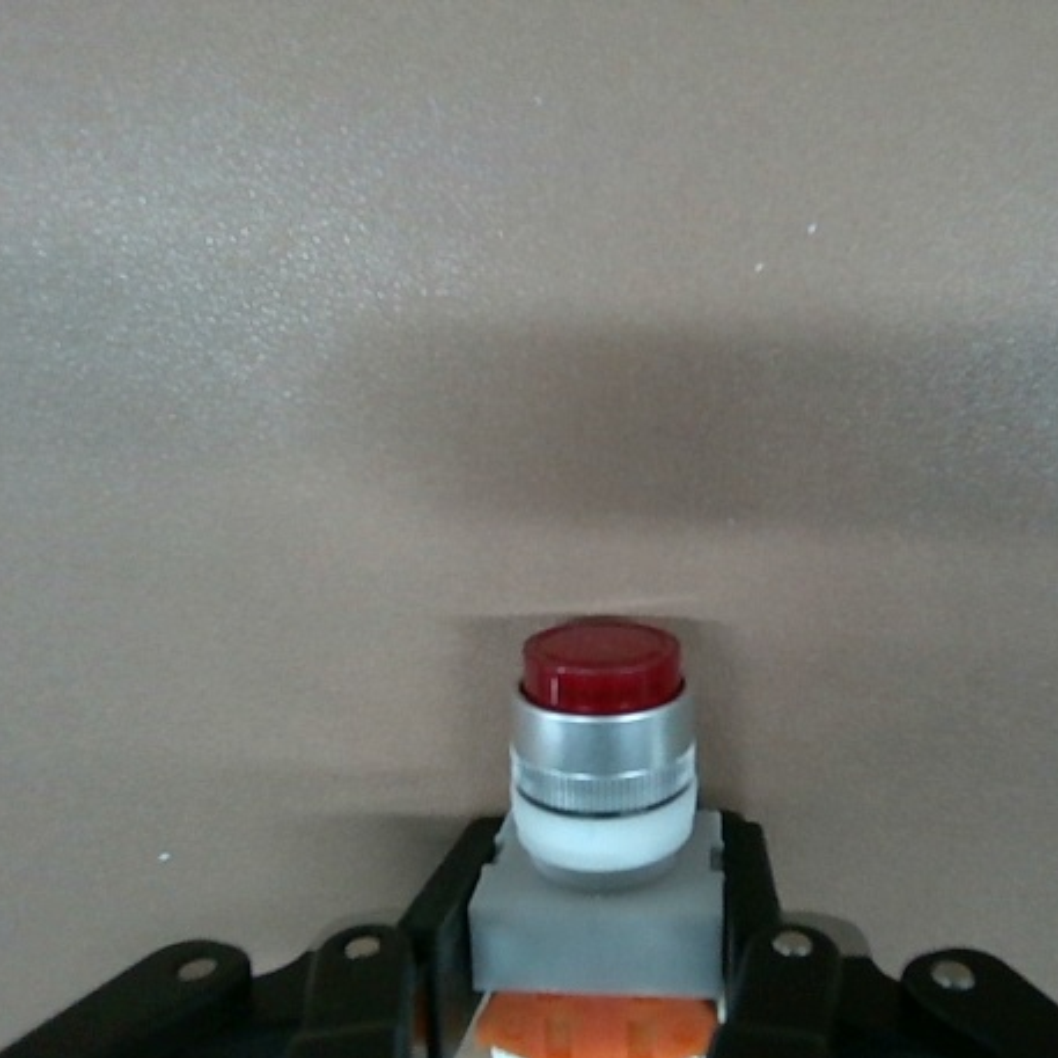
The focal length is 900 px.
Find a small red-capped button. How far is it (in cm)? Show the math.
Location: (593, 665)
Edges: (524, 666), (679, 666)
Apparent size = 679 - 524 = 155 px
Physical size ≈ 2.3 cm
Distance = focal length × physical size / apparent size = 900 × 2.3 / 155 = 13.4 cm
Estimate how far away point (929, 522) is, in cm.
14.8
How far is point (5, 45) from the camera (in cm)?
12.3
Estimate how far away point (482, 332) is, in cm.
13.6
